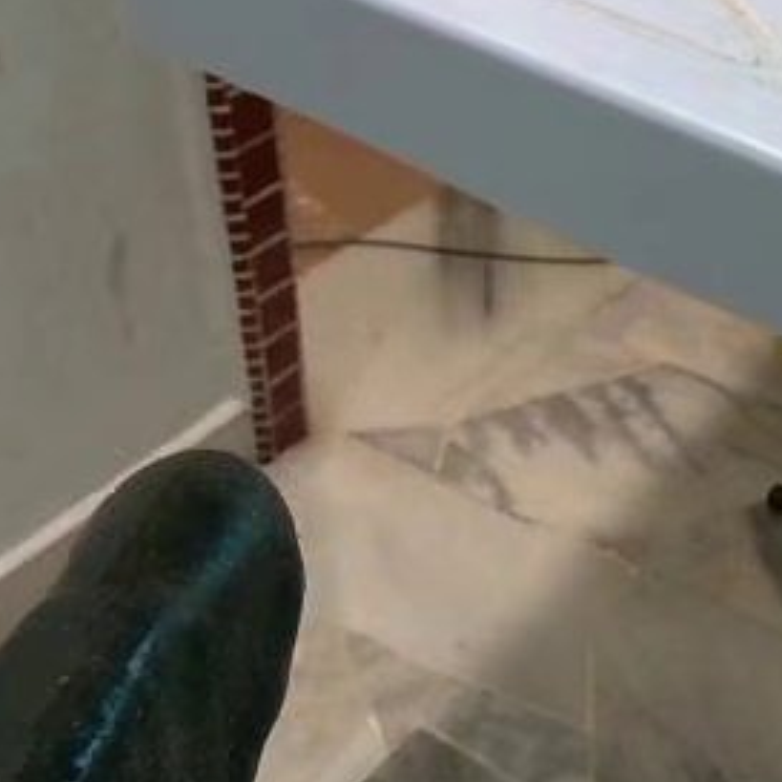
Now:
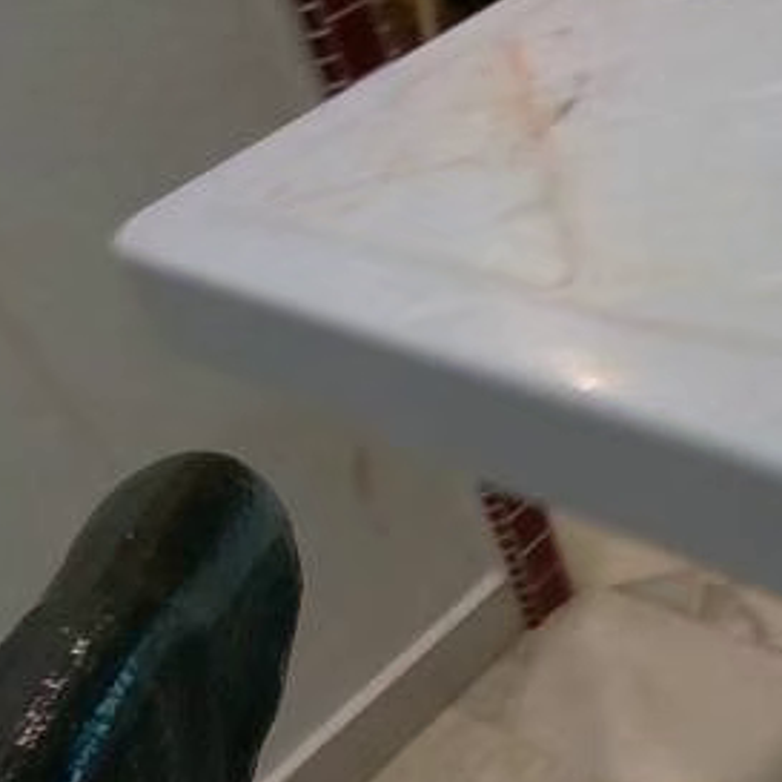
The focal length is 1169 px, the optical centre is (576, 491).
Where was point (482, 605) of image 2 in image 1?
[215, 433]
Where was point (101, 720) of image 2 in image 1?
on the gripper
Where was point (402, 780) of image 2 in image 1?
hidden
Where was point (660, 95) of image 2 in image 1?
out of view
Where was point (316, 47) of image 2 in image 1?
out of view
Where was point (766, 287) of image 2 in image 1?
out of view
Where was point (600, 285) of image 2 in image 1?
out of view
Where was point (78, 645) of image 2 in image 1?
on the gripper
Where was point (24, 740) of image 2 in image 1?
on the gripper
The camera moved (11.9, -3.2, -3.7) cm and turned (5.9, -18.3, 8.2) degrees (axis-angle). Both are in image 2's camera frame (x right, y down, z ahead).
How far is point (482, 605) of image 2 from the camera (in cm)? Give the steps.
Match in image 1: (215, 433)
Lens distortion: small
With the camera's turn undone = (215, 433) rotated by (-5.9, 18.3, -8.2) degrees = (602, 578)
Disparity in x = 602 - 482 = 120 px
Pixels from centre = 602 - 576 = 26 px
Depth = (focal length × move right - pixels from centre × move ahead) / disparity = (1169 × 11.9 - 26 × (-3.7)) / 120 = (13911.1 - (-96.2)) / 120 = 14007.3 / 120 = 116.7 cm
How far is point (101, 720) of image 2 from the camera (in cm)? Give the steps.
Match in image 1: it moves with the camera, so can't triangulate
Depth ≈ 6.5 cm
